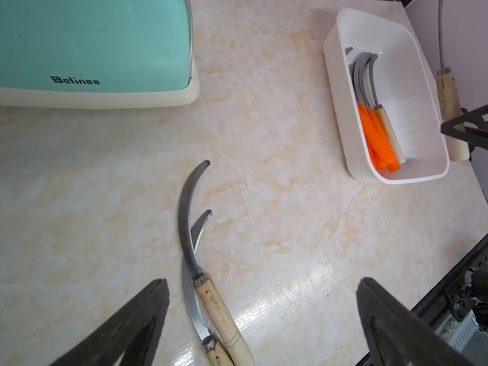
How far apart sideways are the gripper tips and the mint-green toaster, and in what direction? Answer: Roughly 18.8 cm left.
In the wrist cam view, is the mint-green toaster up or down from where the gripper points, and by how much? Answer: Shift 9.6 cm up to line up.
